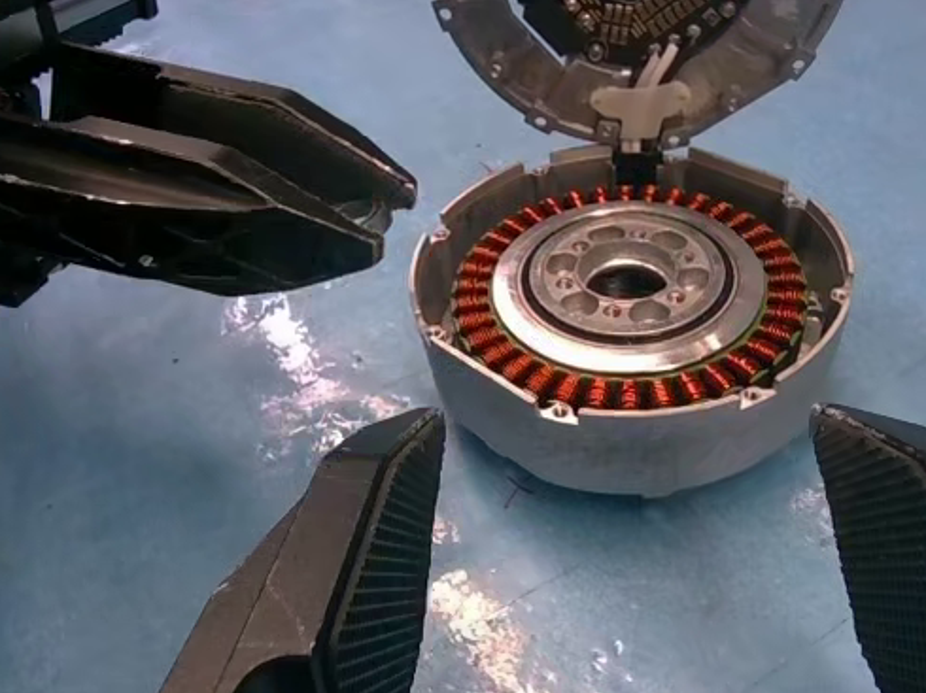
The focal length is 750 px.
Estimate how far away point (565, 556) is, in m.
0.154
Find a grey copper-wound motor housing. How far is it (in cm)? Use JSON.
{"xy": [632, 301], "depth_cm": 16.2}
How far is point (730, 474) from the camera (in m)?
0.165
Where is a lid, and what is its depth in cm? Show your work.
Position in the image: (626, 17)
Opposite edges: (441, 22), (830, 22)
Size in pixels = 830 - 441 = 389 px
Real size ≈ 9.1 cm
Distance = focal length * real size / size in pixels = 750 * 9.1 / 389 = 17.5 cm
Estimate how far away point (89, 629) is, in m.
0.150
